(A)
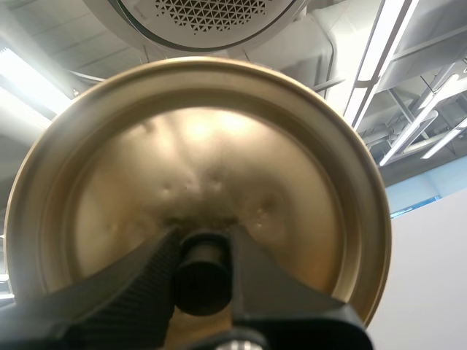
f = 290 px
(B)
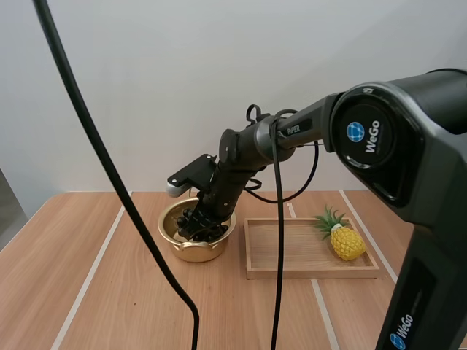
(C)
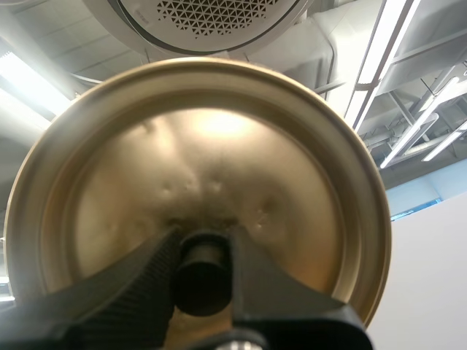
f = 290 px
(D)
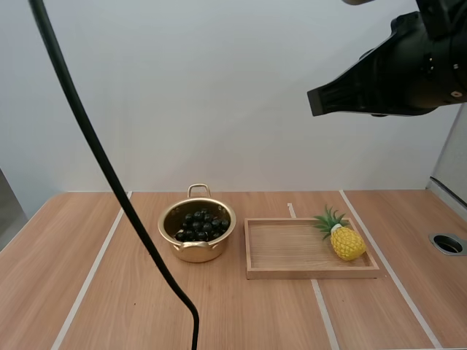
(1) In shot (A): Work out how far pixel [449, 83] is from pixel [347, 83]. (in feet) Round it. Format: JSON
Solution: {"answer_ft": 5}
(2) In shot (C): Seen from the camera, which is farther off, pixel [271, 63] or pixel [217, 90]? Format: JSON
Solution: {"answer": "pixel [271, 63]"}
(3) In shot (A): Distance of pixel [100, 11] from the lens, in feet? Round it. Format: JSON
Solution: {"answer_ft": 3}
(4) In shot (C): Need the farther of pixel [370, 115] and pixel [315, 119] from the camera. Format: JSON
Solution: {"answer": "pixel [370, 115]"}
